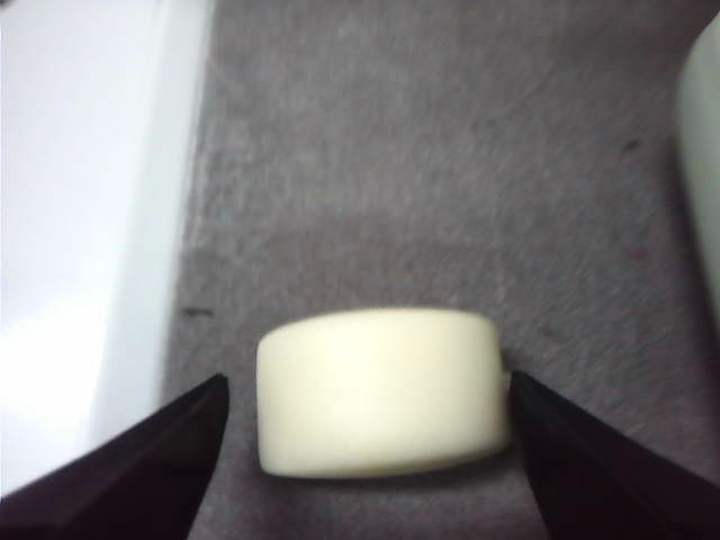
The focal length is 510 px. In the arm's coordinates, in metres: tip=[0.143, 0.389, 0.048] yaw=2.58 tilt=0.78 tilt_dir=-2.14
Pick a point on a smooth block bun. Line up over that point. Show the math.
Smooth block bun: pixel (381, 388)
Going straight down, the gripper lands at: (373, 390)
Gap right in the picture ≈ 0.002 m
Gap up in the picture ≈ -0.003 m
Picture right, in the arm's axes = (cos(yaw), sin(yaw)) = (cos(2.58), sin(2.58)) = (-0.846, 0.533)
Picture up, in the arm's axes = (-sin(yaw), cos(yaw)) = (-0.533, -0.846)
Move = gap right * picture right + gap up * picture up = 0.002 * (-0.846, 0.533) + (-0.003) * (-0.533, -0.846) = (0.000, 0.004) m
New position = tip + move = (0.143, 0.389) + (0.000, 0.004) = (0.143, 0.393) m
Length of the move = sqrt(0.000^2 + 0.004^2) = 0.004 m
Lined up before moving (within 0.02 m)? 0.004 < 0.02, so yes
